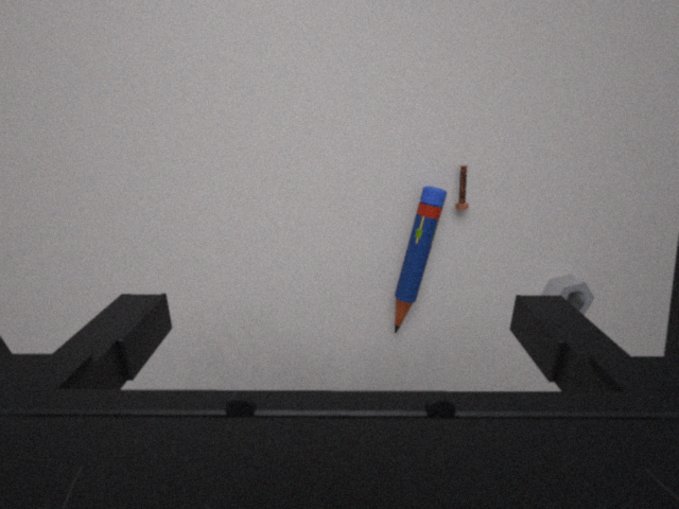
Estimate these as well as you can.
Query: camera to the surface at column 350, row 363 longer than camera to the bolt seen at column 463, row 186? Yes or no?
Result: yes
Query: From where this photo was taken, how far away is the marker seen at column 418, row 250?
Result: approx. 21.5 cm
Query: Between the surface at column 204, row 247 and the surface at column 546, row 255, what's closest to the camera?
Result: the surface at column 204, row 247
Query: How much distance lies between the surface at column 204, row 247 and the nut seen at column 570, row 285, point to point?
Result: approx. 22.0 cm
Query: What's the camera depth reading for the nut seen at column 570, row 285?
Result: approx. 23.9 cm
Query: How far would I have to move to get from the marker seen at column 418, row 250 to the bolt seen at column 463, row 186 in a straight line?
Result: approx. 4.4 cm
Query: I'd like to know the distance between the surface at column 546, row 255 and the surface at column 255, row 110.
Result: approx. 19.5 cm
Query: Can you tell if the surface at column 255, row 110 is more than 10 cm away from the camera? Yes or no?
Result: yes
